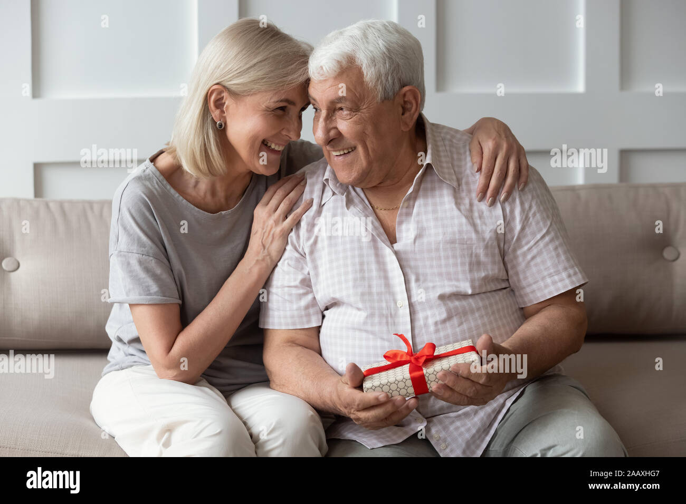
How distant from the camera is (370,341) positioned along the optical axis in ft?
4.58

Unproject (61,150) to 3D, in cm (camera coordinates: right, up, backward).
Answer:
(-100, 36, -220)

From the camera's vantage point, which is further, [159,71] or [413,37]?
[159,71]

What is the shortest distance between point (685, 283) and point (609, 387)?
48 cm

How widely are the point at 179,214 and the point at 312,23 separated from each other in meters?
1.06

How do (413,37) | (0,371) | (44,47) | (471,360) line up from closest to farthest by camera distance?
(471,360), (413,37), (0,371), (44,47)

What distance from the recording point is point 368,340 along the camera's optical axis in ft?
4.58

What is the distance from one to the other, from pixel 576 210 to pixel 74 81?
5.75 feet

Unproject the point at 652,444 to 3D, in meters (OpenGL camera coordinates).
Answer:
(0.69, -0.43, -1.38)

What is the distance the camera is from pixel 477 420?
1.37 metres

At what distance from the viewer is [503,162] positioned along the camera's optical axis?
142cm

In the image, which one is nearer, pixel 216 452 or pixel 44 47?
pixel 216 452

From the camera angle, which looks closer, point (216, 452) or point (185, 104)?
point (216, 452)

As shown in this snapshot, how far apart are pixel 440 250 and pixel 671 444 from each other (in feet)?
2.20

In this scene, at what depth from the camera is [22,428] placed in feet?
4.48

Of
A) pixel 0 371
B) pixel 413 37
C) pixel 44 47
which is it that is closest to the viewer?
pixel 413 37

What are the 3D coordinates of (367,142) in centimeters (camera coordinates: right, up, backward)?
(6, 25, -139)

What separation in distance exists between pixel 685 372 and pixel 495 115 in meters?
1.07

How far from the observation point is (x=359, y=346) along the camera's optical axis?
4.59ft

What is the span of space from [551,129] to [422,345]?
124cm

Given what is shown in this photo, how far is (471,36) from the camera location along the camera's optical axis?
223 centimetres

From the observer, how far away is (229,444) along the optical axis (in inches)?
47.7

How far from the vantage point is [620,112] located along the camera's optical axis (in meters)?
2.25
